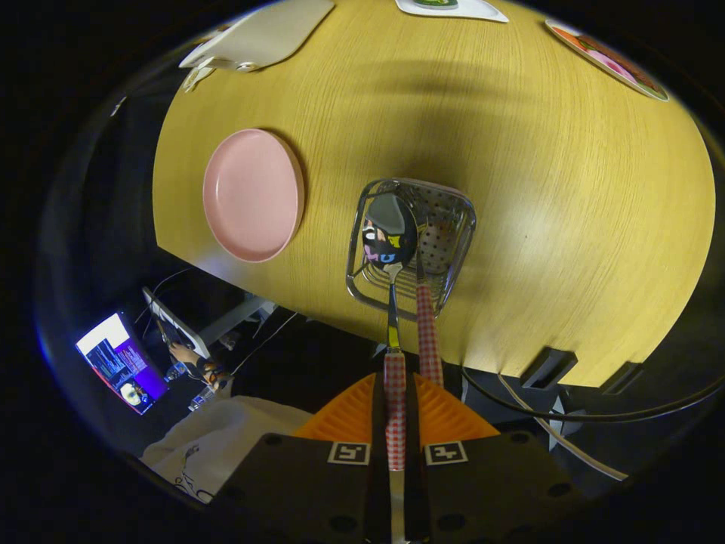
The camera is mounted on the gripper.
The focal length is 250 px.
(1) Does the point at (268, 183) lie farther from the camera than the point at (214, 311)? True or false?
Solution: false
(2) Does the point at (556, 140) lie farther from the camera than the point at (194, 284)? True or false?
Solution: false
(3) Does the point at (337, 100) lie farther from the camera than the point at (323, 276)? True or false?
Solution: false
